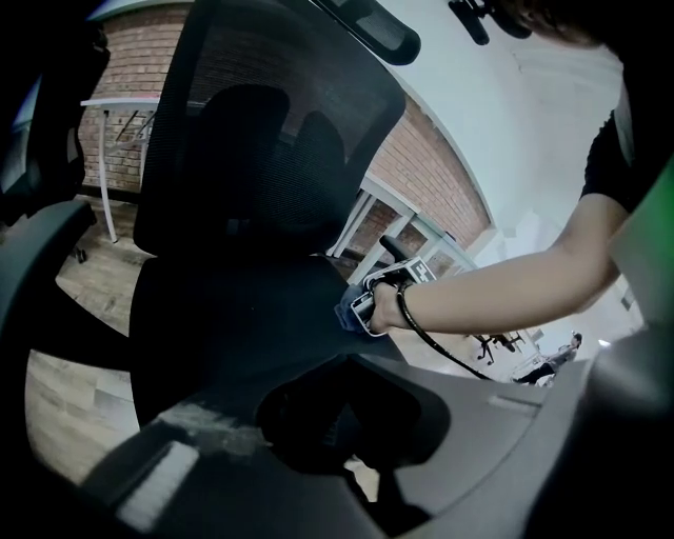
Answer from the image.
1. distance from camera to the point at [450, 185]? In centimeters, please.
Looks like 123.9 cm.
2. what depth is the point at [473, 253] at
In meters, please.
About 1.961 m from the camera.
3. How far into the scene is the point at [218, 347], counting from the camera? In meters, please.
The depth is 0.187 m.
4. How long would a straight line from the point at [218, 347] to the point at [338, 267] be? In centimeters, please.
It's about 123.6 cm.
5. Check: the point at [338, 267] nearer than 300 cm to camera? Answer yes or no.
Yes.
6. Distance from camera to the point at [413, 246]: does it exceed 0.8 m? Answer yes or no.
Yes.
